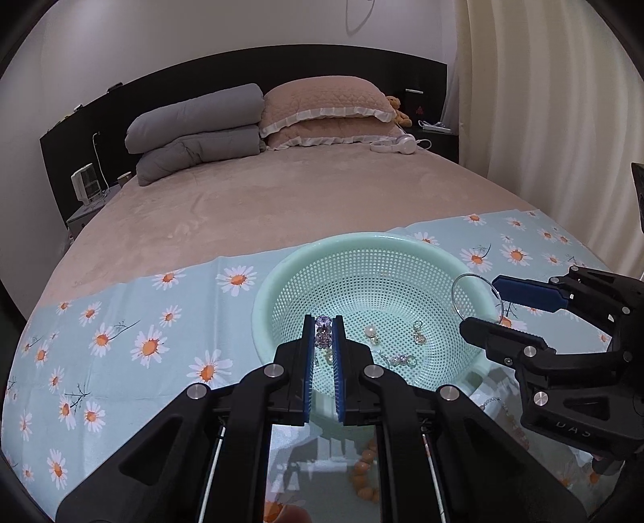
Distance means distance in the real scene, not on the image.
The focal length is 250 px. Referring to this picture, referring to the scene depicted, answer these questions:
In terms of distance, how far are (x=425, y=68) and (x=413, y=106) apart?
36.7cm

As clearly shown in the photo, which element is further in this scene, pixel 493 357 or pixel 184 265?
pixel 184 265

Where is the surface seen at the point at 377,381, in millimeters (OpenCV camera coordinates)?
(19, 40, 74)

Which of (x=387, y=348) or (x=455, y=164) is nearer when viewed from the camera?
(x=387, y=348)

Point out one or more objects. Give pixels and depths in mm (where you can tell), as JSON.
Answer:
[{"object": "clear crystal earring", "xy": [322, 332]}, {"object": "daisy cloth", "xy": [121, 342], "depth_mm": 244}, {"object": "pink bed", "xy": [282, 193], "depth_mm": 589}, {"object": "thin silver bangle", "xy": [471, 274]}, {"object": "mint green mesh basket", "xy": [362, 239]}, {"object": "curtain", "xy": [543, 121]}]

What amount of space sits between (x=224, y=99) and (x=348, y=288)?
99.9 cm

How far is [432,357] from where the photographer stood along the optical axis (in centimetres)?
22.5

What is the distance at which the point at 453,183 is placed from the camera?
638 mm

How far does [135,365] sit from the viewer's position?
0.718 feet

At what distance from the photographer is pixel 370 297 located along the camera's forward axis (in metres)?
0.300

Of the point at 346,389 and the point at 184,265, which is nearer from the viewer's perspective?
the point at 346,389

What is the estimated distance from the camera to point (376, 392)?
0.071m

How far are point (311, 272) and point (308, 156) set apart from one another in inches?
29.23

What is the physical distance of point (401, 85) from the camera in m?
1.300

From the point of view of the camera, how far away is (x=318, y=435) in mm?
172

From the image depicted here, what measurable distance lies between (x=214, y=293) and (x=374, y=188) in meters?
0.455

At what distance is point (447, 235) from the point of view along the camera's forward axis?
40.8cm

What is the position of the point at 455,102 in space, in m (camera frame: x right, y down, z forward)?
(0.942, -1.113, 1.277)
